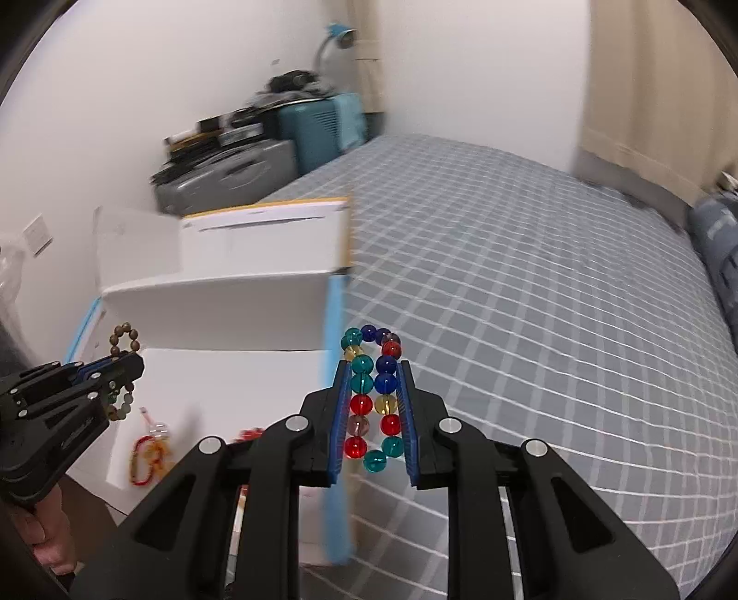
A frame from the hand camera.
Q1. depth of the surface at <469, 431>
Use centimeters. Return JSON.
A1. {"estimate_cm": 7}

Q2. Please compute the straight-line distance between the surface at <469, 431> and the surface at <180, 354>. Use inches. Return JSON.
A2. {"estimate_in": 16}

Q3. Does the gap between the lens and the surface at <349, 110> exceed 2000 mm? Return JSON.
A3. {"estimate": false}

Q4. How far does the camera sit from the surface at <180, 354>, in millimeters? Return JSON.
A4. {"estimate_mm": 326}

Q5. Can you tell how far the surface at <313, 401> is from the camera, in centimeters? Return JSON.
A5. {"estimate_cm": 9}

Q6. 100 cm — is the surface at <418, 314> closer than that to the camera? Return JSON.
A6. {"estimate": true}

